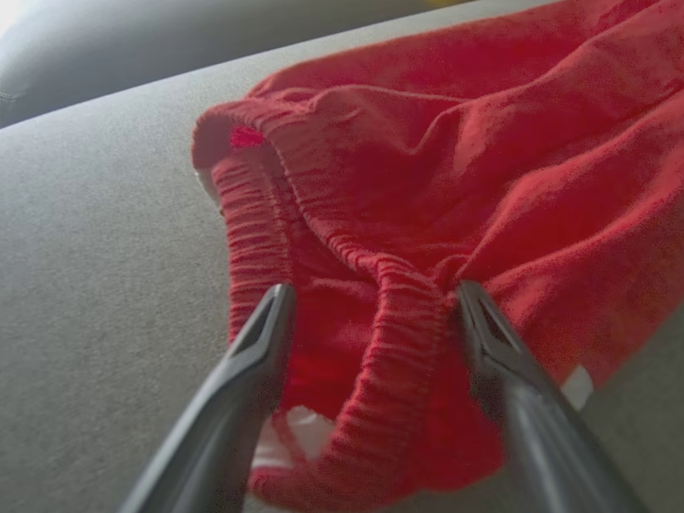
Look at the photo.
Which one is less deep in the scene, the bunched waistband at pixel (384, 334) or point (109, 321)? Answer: The bunched waistband at pixel (384, 334).
